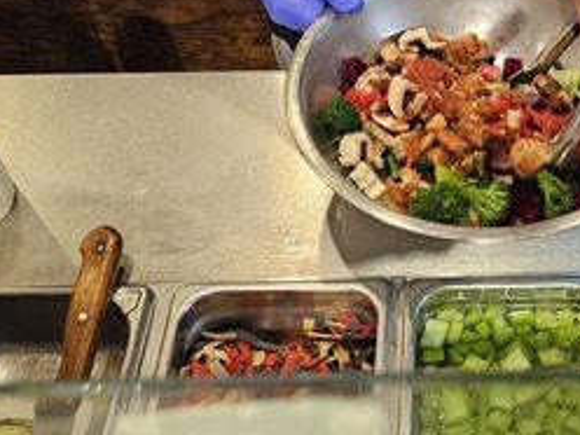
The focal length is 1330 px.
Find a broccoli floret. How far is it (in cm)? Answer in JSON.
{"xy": [461, 199], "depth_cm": 91.1}
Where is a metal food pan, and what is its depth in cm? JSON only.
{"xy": [270, 314], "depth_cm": 95.0}
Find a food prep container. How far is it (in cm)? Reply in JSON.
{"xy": [487, 15], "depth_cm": 107.7}
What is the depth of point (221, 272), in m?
0.951
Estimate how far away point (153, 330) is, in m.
0.912
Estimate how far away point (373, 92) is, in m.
1.005
